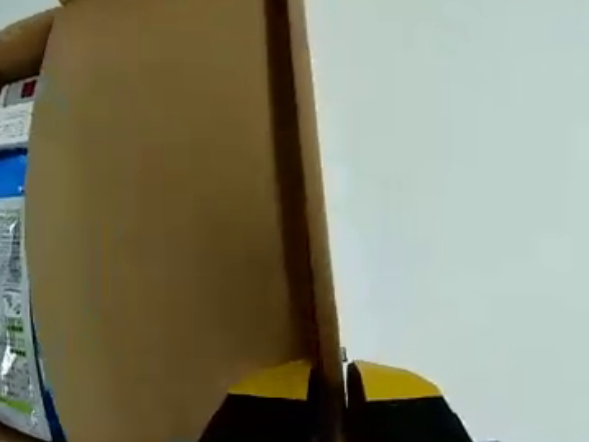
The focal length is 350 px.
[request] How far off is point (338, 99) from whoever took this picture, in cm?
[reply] roughly 26.4 cm
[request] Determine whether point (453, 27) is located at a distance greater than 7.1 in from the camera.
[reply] yes
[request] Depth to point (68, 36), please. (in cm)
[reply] roughly 15.5 cm
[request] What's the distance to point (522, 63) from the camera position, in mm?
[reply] roughly 291 mm
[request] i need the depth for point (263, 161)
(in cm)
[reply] roughly 13.8 cm
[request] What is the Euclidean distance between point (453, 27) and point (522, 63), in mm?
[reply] roughly 93 mm
